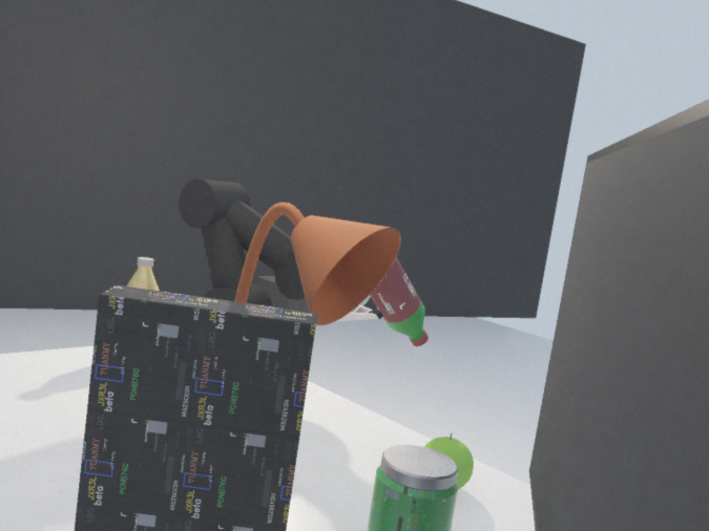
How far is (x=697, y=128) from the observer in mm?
315

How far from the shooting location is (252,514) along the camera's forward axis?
64.1 cm

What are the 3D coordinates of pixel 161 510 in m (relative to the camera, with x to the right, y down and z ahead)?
(-0.181, 0.229, 0.639)

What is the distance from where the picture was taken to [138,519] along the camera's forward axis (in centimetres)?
63.9

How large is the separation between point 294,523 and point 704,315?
676 mm

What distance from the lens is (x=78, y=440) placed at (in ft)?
3.170

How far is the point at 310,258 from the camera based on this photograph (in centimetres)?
72.8

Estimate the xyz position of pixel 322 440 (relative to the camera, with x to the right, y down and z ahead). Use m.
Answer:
(-0.051, 0.282, 1.099)

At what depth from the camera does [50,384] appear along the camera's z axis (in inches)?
45.64

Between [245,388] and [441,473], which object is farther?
[441,473]

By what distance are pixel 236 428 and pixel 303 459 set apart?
16.27 inches

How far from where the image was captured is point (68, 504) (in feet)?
2.618

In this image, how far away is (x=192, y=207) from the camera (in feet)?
4.129

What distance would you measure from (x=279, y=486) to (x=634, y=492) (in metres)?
0.391

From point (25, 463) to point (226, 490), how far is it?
1.282 feet
